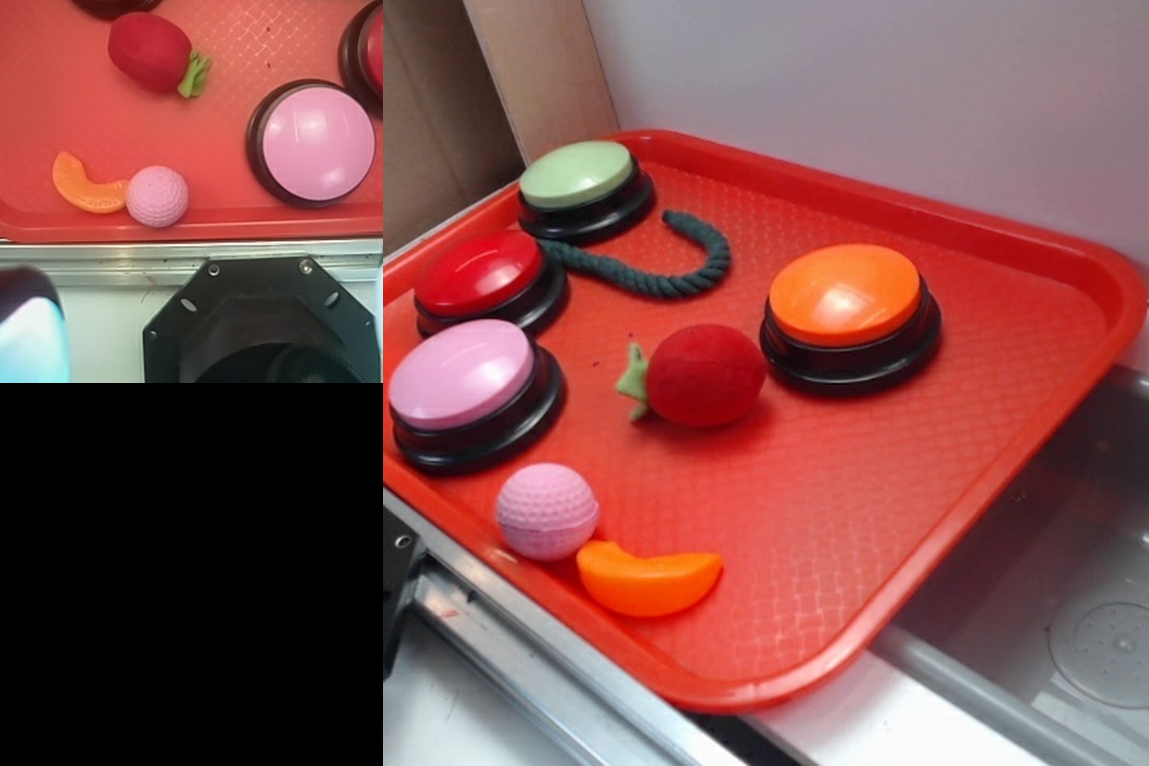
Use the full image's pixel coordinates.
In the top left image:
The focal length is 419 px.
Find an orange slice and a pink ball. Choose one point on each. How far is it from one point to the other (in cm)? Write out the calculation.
Orange slice: pixel (82, 186), depth: about 28.4 cm
Pink ball: pixel (157, 196), depth: about 26.8 cm
Difference across the image: about 5.4 cm
Depth difference = 28.4 - 26.8 = 1.6 cm
Straight-line distance = sqrt(difference across the image^2 + depth difference^2) = sqrt(5.4^2 + 1.6^2) = 5.6 cm
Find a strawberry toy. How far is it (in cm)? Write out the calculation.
Pixel: (149, 51)
Edges: (110, 30), (205, 78)
Size in pixels = sqrt((205 - 110)^2 + (78 - 30)^2) = 106 px
Real size: about 6.6 cm
Distance = focal length * real size / size in pixels = 419 * 6.6 / 106 = 26.1 cm
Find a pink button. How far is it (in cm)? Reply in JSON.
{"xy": [316, 142], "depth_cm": 25.8}
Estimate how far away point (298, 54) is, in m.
0.291
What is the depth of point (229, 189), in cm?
28.8
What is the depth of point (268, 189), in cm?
28.0
